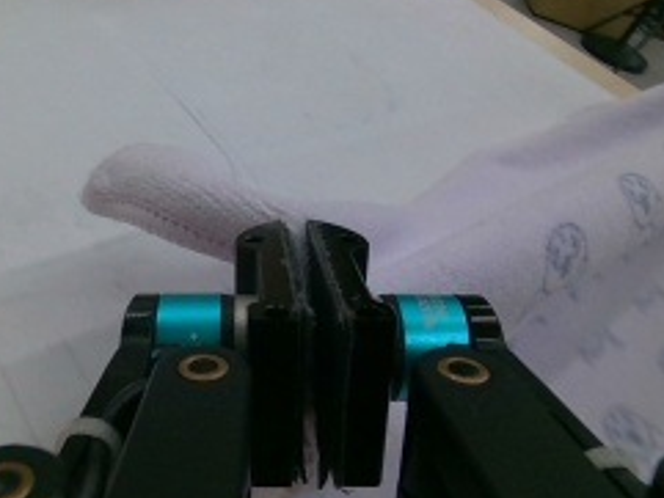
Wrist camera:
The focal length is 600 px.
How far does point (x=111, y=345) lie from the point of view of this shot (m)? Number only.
0.175
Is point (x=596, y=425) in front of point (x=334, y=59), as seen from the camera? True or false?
true
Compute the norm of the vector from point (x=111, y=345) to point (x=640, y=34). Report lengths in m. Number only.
3.000
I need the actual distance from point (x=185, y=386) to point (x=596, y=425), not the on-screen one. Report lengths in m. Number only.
0.202
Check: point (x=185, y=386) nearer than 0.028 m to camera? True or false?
false
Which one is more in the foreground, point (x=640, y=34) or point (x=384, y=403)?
point (x=384, y=403)
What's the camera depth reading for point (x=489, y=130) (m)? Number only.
0.360
